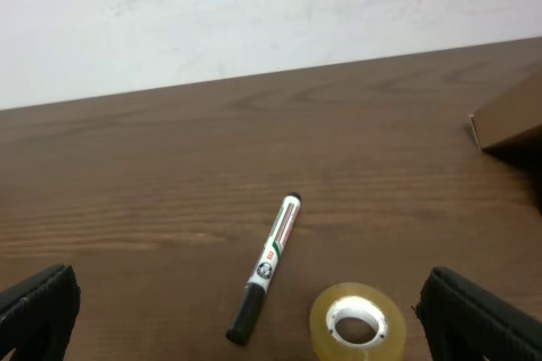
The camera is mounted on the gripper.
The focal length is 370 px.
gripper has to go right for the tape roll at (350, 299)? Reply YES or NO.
YES
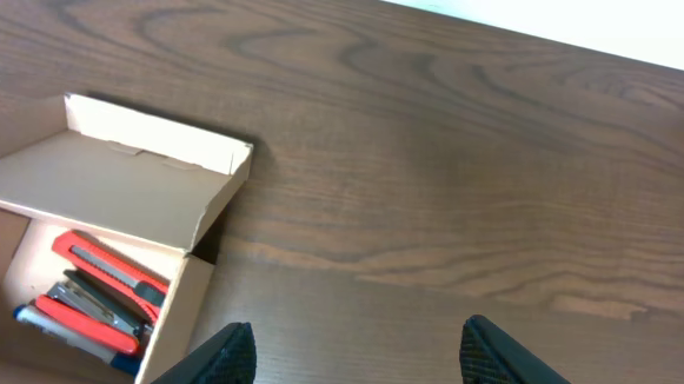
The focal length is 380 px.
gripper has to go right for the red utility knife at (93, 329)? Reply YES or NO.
NO
